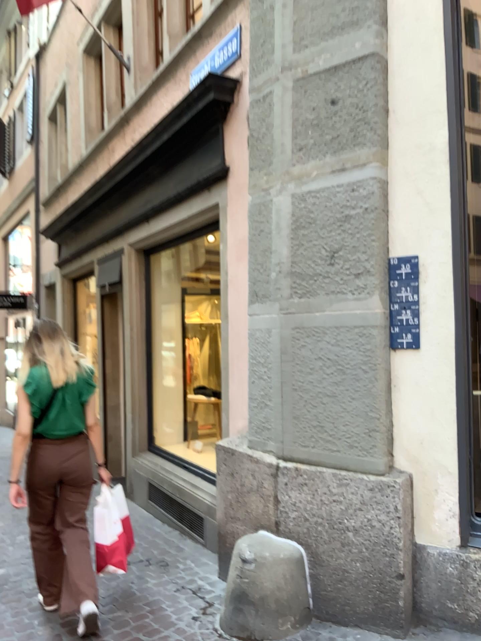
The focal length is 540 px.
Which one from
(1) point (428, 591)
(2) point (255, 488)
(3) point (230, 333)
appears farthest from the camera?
(3) point (230, 333)

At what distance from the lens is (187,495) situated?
165 inches

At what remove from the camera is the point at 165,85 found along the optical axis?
438cm

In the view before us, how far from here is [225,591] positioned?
2754mm

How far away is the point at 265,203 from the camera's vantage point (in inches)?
121

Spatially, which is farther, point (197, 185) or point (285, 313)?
point (197, 185)

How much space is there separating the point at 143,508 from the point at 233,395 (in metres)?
2.05

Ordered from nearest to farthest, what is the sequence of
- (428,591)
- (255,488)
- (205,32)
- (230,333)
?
(428,591) < (255,488) < (230,333) < (205,32)

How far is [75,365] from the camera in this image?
9.47 feet

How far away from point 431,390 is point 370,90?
1480 millimetres

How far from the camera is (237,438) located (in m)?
3.33

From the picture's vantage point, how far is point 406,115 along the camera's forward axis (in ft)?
8.59

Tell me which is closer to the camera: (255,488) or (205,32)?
(255,488)

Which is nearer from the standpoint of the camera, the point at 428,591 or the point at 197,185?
the point at 428,591

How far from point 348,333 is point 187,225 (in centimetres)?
209

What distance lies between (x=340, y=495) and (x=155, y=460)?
2.61 metres

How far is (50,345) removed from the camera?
2896 millimetres

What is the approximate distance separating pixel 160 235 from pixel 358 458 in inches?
111

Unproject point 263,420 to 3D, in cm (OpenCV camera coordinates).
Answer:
(12, 59, 308)

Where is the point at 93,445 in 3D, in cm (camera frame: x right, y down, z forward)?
(-82, 70, 295)

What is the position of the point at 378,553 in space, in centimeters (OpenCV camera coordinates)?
(64, 110, 252)

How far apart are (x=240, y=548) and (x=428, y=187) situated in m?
1.98

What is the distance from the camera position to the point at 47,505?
2.89m
